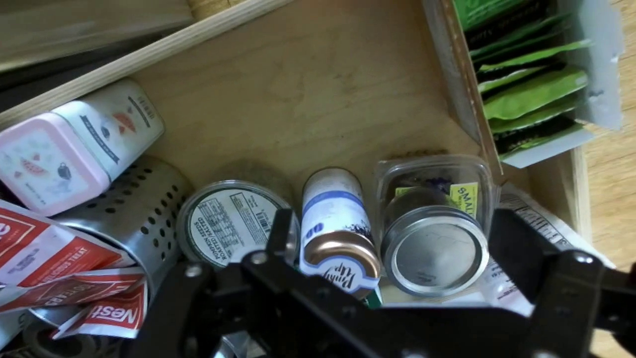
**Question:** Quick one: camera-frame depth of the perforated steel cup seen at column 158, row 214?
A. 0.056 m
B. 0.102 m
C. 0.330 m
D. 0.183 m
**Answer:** C. 0.330 m

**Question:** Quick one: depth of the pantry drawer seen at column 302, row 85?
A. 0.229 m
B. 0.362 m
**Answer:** B. 0.362 m

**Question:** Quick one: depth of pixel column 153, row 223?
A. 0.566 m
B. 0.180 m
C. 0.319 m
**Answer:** C. 0.319 m

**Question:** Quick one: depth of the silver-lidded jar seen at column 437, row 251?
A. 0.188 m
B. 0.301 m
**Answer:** B. 0.301 m

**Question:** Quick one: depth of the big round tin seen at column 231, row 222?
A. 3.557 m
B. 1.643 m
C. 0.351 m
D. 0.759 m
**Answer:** C. 0.351 m

